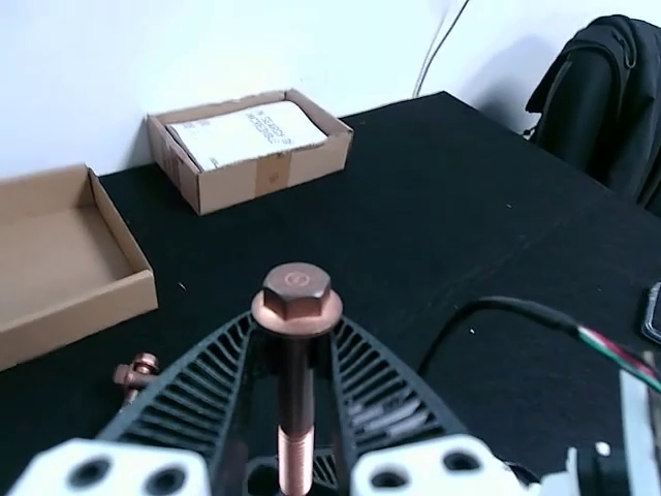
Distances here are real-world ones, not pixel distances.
point-to-point distance the spot at pixel (184, 476)–the spot at pixel (160, 310)	31.0 cm.
sensor-to-spot at pixel (184, 476) distance	7.1 cm.
sensor-to-spot at pixel (589, 223) distance	53.6 cm.
depth to the spot at pixel (441, 351)	37.6 cm.
larger camera distance the spot at pixel (6, 202) or the spot at pixel (612, 119)	The spot at pixel (612, 119).
the spot at pixel (160, 310) vs the spot at pixel (35, 341) nearer camera	The spot at pixel (35, 341).
direct distance the spot at pixel (35, 341)–the spot at pixel (441, 351)	29.2 cm.
